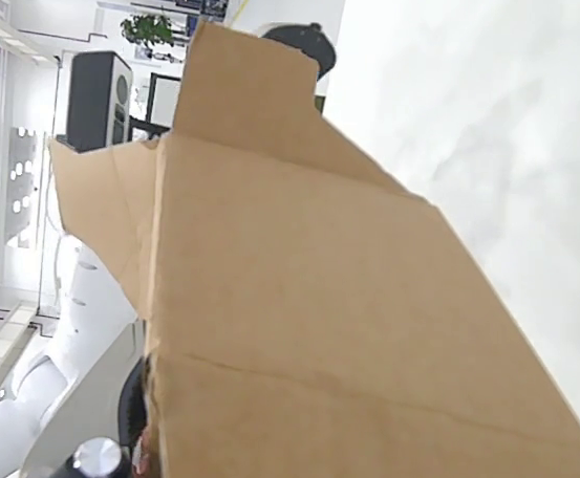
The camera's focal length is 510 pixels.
The cardboard at 357,434 sits 77 millimeters from the camera.
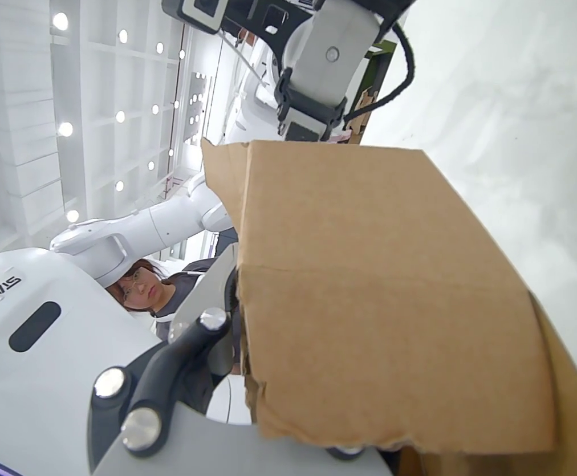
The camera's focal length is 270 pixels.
Point 219,301 sits 91 millimeters from the camera.
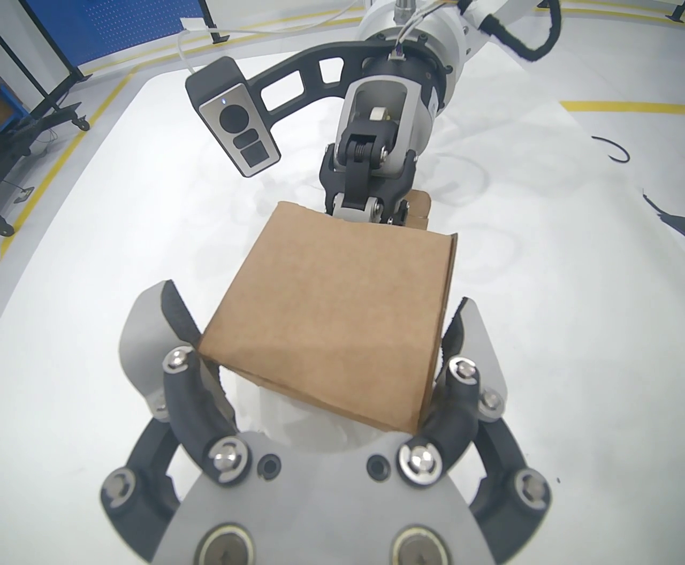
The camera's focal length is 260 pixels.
Point 367,197 sits 122 millimeters from the camera.
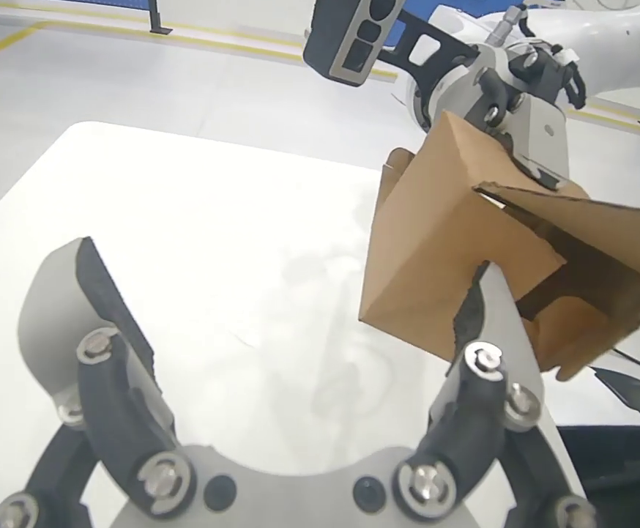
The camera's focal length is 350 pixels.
The carton at 438,236 sits 127 millimeters from the camera.
